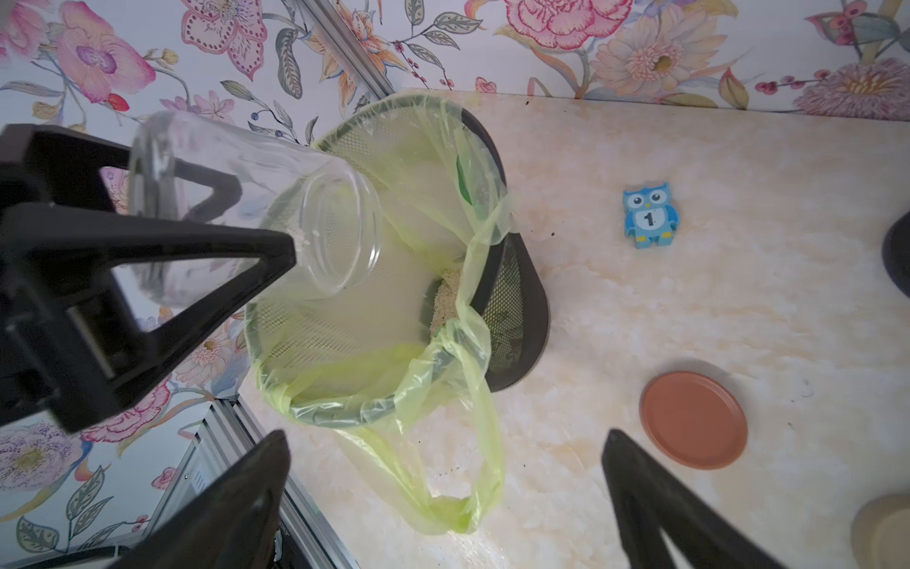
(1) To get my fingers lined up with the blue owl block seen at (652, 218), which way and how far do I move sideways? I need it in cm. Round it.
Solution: 24 right
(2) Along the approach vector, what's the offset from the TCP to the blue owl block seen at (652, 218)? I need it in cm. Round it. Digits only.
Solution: 30
